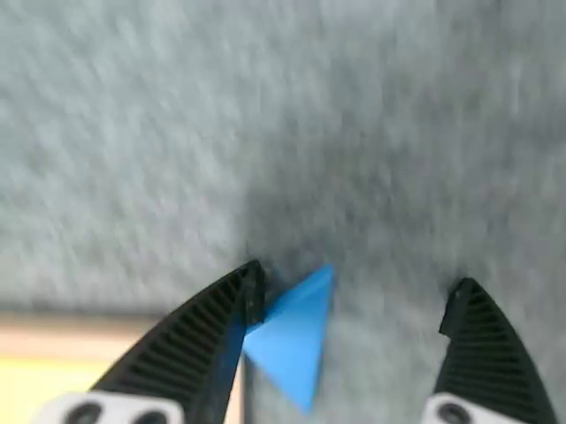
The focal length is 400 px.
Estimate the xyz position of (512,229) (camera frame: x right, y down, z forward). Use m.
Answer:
(0.061, 0.005, 0.111)

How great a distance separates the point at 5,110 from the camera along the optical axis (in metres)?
0.108

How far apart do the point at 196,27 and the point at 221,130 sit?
0.085 feet

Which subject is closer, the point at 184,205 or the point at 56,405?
the point at 56,405

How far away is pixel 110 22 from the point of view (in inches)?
4.00

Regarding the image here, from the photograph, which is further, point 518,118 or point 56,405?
point 518,118

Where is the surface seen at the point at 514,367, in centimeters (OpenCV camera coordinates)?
(4.7, 3.3, 8.4)

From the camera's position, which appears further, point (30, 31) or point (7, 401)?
point (7, 401)

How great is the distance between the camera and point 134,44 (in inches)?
4.04

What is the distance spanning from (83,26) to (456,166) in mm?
103

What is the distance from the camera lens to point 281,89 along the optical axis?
104 millimetres

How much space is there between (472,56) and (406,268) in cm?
5.9

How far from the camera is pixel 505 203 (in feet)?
0.358

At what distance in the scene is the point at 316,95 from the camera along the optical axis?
0.341 feet

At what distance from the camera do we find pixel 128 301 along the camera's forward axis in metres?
0.122

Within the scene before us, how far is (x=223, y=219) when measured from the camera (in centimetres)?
11.3

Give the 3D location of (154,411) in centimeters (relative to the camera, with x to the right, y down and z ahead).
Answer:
(-2.5, 3.6, 7.2)

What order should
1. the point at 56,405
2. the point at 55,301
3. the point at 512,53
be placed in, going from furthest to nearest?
the point at 55,301
the point at 512,53
the point at 56,405

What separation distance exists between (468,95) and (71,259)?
12.0 centimetres

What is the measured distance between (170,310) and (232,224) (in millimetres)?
34

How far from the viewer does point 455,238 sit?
4.42 inches

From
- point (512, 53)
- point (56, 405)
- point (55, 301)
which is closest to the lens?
point (56, 405)

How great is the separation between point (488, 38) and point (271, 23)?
0.054 m
